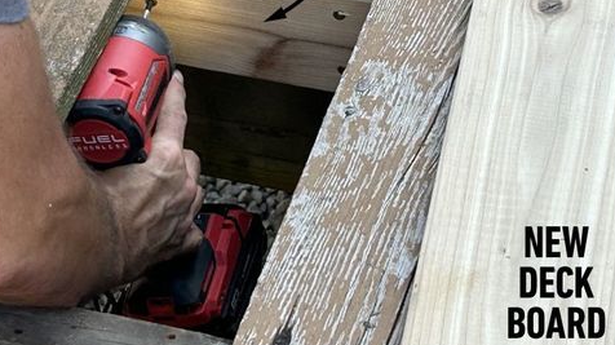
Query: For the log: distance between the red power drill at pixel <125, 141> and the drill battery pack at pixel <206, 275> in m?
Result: Around 0.146 metres
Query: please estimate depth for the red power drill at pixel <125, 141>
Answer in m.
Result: Around 1.091 metres
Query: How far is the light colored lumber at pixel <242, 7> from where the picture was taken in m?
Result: Around 1.150 metres
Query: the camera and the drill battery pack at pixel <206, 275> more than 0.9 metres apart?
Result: Yes
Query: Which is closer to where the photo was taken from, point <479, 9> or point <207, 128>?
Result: Point <479, 9>
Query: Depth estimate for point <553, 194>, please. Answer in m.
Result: Around 0.941 metres
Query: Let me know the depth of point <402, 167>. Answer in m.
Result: Around 0.992 metres
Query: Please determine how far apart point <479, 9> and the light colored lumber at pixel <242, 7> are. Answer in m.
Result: Around 0.188 metres
